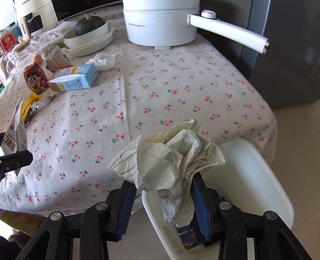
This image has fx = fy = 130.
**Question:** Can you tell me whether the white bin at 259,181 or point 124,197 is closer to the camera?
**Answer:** Going with point 124,197.

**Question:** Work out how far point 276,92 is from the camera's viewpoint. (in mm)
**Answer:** Looks like 495 mm.

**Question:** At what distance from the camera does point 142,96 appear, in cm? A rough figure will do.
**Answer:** It's 28 cm away.

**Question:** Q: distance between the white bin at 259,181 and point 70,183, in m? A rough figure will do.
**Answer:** 0.34 m

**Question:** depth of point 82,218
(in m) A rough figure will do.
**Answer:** Approximately 0.06 m.

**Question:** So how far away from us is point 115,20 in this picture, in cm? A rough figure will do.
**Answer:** It's 50 cm away.

